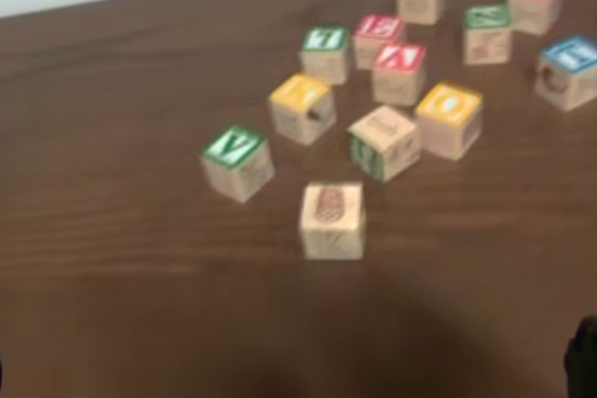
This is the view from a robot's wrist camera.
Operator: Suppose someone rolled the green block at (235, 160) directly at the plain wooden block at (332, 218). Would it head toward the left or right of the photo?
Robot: right
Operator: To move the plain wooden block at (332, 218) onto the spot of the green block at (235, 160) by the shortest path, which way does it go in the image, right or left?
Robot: left
